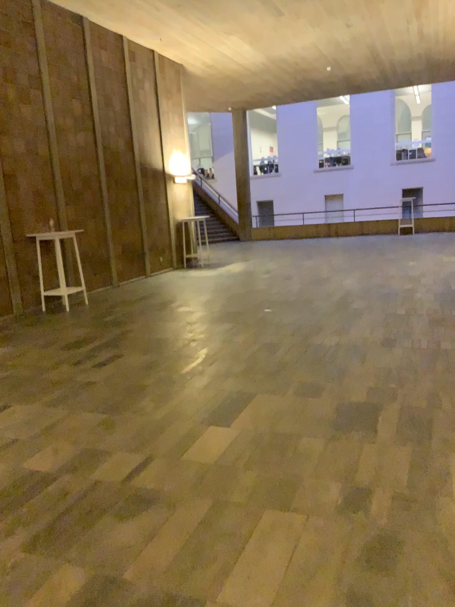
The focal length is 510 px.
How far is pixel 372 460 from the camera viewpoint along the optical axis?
8.97 feet

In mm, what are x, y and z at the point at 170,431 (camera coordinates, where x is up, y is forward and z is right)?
(-860, 3242, -357)

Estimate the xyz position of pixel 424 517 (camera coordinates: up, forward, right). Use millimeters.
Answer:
(-966, 2227, 868)

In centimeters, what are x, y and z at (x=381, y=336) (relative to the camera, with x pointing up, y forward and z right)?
(-38, 489, 149)

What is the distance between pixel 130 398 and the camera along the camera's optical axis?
12.7 ft

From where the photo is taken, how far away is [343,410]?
11.1ft

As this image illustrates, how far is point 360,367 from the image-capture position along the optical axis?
13.6 ft

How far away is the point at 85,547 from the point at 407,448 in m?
1.76

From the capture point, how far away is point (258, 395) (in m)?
3.72

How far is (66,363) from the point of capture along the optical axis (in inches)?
193

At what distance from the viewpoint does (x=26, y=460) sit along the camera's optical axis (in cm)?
302

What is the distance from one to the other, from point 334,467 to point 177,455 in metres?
0.89

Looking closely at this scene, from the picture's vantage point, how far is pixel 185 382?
4133 millimetres

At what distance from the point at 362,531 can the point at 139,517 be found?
101 centimetres

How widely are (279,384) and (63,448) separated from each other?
1646mm

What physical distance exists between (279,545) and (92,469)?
1.22 meters

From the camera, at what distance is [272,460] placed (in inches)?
110
